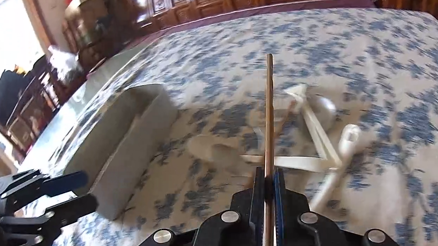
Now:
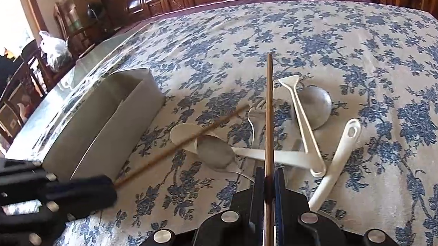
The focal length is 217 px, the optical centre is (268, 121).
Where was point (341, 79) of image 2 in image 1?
[344, 87]
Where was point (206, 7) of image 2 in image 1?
[213, 19]
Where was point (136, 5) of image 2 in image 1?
[144, 18]
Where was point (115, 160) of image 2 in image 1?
[134, 170]
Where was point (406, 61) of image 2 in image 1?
[407, 65]
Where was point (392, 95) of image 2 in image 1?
[393, 99]
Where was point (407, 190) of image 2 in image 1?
[406, 189]
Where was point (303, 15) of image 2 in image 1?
[307, 25]
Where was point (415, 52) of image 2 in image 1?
[415, 56]
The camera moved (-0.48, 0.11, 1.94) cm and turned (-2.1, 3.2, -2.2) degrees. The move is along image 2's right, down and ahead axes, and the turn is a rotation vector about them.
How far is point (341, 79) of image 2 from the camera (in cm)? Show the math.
Same point in image 1: (344, 87)
Lens distortion: small
Corrected for the turn = (344, 87) rotated by (2.1, -3.2, 2.2) degrees = (332, 82)
Parallax in x = 332 - 341 = -9 px, too small to triangulate
Depth ≈ 26.5 cm
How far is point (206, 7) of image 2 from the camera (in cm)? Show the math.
Same point in image 1: (213, 19)
Lens distortion: too large to triangulate
Depth ≈ 112.5 cm
